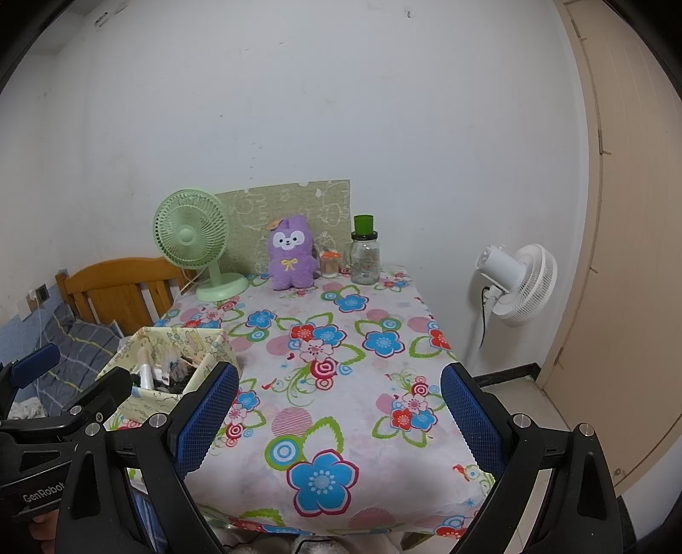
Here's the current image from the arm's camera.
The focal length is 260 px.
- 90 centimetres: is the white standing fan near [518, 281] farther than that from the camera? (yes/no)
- No
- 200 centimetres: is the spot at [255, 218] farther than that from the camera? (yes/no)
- No
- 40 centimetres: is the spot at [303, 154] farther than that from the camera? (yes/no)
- Yes
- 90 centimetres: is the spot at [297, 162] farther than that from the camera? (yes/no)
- No
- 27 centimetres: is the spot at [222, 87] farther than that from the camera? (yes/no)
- Yes
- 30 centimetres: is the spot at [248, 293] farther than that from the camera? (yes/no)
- Yes
